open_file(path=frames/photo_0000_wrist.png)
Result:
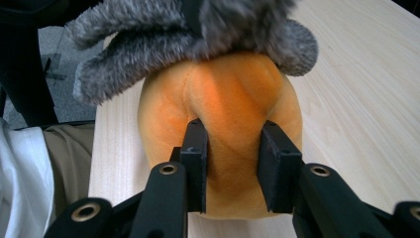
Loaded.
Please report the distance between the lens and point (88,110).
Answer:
41.2 inches
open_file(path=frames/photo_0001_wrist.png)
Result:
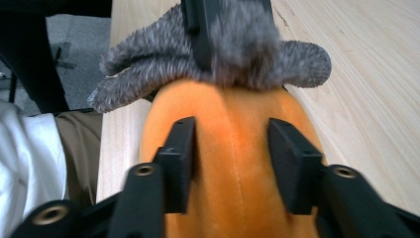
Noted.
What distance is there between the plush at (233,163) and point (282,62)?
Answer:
2.5 inches
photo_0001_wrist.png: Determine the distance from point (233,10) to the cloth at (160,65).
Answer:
1.9 inches
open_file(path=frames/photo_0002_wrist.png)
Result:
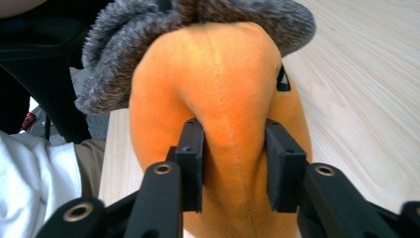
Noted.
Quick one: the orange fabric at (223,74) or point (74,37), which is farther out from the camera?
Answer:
Point (74,37)
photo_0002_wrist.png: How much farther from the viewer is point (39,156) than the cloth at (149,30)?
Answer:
7.4 inches
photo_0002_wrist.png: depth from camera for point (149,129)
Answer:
4.6 inches
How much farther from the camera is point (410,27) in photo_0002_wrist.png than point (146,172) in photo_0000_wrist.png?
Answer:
4.7 inches
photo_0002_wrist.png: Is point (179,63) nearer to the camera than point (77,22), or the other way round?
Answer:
Point (179,63)
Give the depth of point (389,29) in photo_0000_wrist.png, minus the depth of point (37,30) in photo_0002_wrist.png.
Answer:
2.8 inches
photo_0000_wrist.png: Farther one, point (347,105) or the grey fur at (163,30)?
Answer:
Point (347,105)
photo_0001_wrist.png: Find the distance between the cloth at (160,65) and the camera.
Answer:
4.7 inches
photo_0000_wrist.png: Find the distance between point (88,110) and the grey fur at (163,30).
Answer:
43.6 inches
